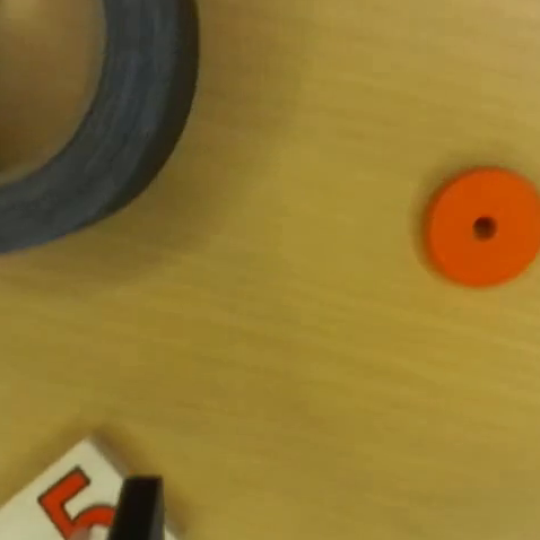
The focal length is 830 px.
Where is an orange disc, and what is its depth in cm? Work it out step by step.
Location: (486, 209)
Edges: (486, 168), (486, 286)
Size in the image = 286 − 168 = 118 px
Physical size ≈ 3.6 cm
Depth = focal length × physical size / size in the image = 830 × 3.6 / 118 = 25.3 cm
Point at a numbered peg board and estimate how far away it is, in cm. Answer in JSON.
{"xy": [50, 525], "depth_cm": 30.5}
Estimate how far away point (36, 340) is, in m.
0.298
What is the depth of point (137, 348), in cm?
29.5
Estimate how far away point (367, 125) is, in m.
0.266
